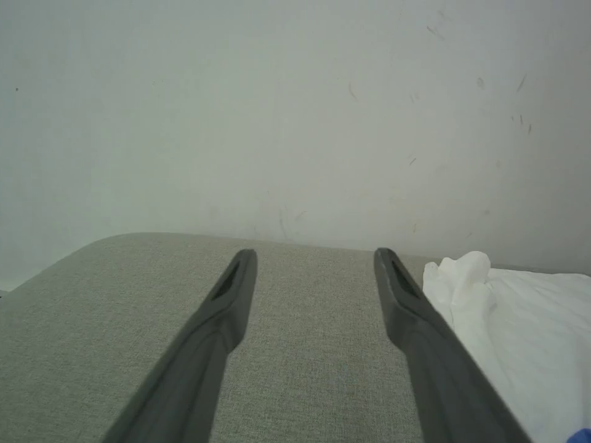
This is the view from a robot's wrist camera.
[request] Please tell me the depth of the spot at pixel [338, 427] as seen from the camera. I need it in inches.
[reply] The depth is 8.2 in.
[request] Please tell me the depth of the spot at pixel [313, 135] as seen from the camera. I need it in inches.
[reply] The depth is 19.9 in.
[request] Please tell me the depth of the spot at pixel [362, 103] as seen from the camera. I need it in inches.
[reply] The depth is 18.4 in.
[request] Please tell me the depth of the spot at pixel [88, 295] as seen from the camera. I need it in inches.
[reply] The depth is 14.4 in.
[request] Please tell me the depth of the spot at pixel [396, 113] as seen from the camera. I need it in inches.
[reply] The depth is 18.3 in.
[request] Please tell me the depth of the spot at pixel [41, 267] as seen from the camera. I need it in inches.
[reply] The depth is 30.0 in.
